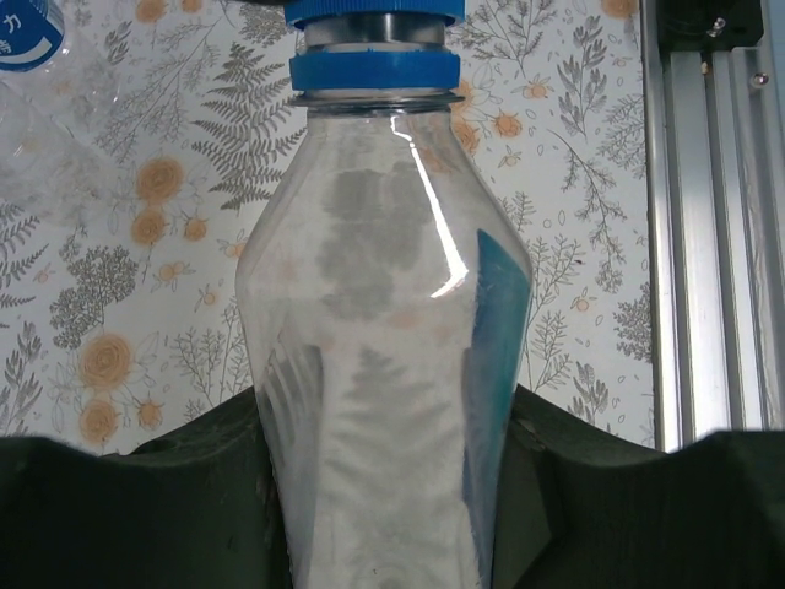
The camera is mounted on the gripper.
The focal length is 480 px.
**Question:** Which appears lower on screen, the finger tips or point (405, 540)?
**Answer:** point (405, 540)

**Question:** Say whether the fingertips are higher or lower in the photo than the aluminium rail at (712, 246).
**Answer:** lower

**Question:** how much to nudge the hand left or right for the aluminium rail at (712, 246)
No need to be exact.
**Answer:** right 9 inches

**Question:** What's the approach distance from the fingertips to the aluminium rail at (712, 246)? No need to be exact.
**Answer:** 6 inches

